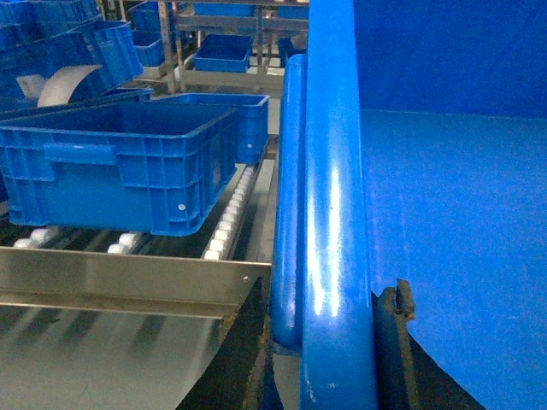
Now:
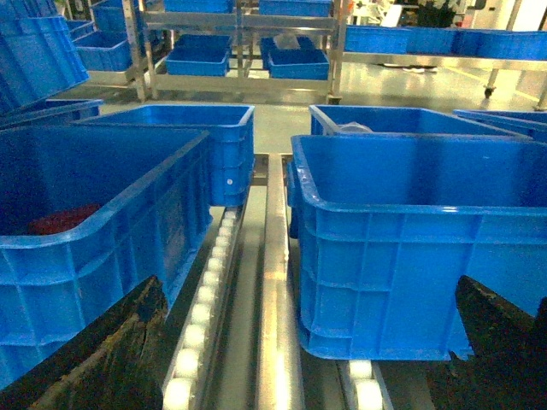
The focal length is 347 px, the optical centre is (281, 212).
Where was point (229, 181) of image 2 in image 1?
[249, 145]
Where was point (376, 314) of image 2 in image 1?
hidden
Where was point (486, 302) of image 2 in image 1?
on the gripper
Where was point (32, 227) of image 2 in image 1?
hidden
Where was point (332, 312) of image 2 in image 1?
hidden
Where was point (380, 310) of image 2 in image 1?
hidden
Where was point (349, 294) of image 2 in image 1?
hidden
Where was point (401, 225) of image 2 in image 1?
hidden
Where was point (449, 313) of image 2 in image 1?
hidden
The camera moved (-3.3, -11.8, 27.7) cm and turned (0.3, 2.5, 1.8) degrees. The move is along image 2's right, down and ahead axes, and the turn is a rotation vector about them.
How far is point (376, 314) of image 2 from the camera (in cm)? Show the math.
Same point in image 1: hidden, so can't triangulate
Depth by eye ≈ 31.8 cm
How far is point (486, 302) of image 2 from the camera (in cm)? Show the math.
Same point in image 1: it moves with the camera, so can't triangulate
Depth by eye ≈ 8.9 cm
